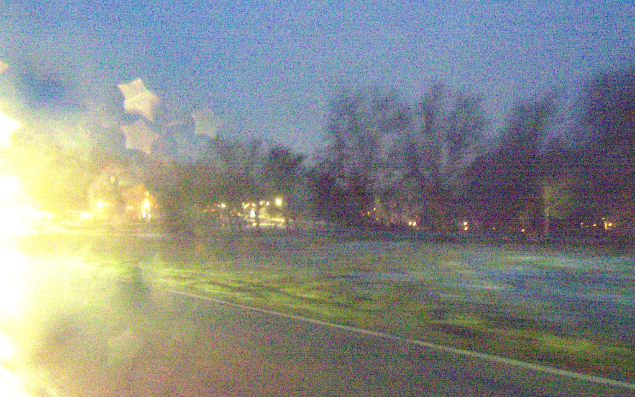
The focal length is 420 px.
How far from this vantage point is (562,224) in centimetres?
6664

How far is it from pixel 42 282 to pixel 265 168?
28.1 m

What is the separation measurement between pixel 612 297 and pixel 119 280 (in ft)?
35.0

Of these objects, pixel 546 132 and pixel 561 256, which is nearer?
pixel 561 256

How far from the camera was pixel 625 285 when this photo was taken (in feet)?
23.8

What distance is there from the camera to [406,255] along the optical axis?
12.2 metres

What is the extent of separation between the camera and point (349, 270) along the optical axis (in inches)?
409

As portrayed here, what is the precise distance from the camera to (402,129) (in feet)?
96.6

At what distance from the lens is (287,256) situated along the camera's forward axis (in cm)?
1437

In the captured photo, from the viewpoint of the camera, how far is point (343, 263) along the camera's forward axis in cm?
1178

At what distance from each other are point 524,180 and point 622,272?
17144 mm

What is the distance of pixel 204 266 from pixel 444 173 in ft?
64.3

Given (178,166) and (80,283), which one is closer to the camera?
(80,283)

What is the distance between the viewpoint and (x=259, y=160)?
3823 centimetres

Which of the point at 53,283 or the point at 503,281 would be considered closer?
the point at 503,281

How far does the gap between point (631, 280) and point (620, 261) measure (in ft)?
15.4

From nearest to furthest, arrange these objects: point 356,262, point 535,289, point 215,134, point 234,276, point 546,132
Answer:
point 535,289 < point 234,276 < point 356,262 < point 546,132 < point 215,134

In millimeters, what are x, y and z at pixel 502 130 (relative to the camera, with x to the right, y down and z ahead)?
(11227, -3978, 25078)

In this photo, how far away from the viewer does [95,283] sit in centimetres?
1032

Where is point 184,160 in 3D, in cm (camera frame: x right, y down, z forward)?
(-1716, -470, 5475)

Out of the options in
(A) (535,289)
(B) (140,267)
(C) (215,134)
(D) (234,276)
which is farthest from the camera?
(C) (215,134)

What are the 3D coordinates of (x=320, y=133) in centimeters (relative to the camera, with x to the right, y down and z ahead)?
(25, -432, 2856)

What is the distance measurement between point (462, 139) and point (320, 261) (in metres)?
17.5
